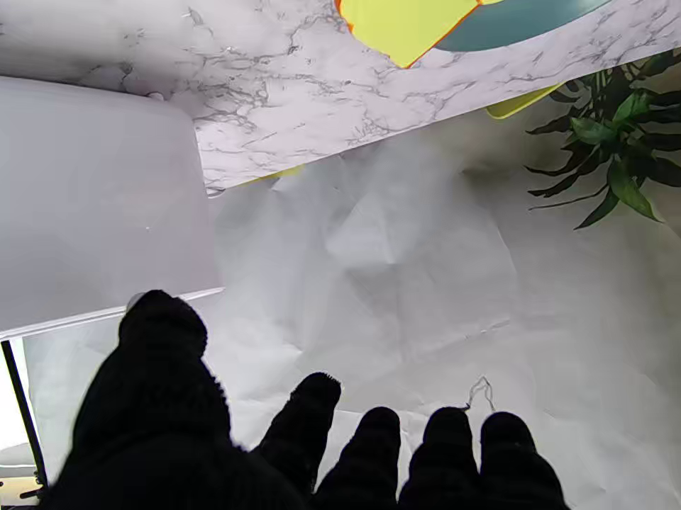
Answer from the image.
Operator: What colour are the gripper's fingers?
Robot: Black
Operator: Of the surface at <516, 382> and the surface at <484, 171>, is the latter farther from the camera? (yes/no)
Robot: Yes.
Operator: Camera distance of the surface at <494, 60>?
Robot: Relative to the camera, the surface at <494, 60> sits at a depth of 0.400 metres.
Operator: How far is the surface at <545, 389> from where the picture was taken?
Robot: The estimated depth of the surface at <545, 389> from the camera is 0.685 metres.
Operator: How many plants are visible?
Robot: One
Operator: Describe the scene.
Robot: A dark, fabric-like hand or gripper reaches in from the bottom over a creased, pale surface. A marble-patterned surface runs across the top, with a yellow item with an orange edge and a teal rounded item on it. A pale, smooth panel with a rounded corner is on the left, and a leafy green plant is at the upper right.
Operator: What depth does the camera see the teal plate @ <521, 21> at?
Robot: The distance between the lens and the teal plate @ <521, 21> is 0.300 metres.
